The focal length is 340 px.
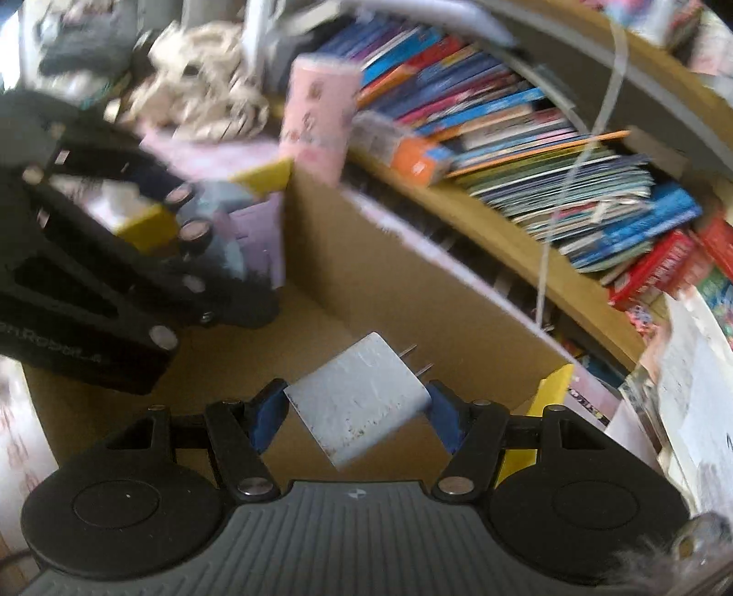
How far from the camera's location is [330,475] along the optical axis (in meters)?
0.214

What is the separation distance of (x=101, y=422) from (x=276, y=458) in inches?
5.04

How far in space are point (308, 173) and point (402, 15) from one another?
31.9cm

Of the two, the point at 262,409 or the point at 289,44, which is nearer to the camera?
the point at 262,409

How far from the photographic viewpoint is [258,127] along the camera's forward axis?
46.6 centimetres

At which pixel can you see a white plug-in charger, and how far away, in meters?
[360, 398], 0.127 meters

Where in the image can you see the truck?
(247, 229)

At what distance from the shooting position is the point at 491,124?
0.356m

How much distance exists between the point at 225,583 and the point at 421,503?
0.034 meters

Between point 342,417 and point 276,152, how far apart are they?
1.484 feet

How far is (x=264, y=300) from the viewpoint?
128mm

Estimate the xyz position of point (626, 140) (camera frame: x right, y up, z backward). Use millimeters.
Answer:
(302, 182, -255)

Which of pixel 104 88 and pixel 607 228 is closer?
pixel 607 228

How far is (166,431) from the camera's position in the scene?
0.070m

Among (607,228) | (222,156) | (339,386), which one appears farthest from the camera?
(222,156)

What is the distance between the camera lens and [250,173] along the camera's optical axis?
0.214 metres

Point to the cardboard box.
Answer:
(411, 274)

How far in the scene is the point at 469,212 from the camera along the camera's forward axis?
15.62 inches

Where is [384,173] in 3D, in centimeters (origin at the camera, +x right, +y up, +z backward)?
(4.0, 17.0, -42.1)

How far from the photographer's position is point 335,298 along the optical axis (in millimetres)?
279
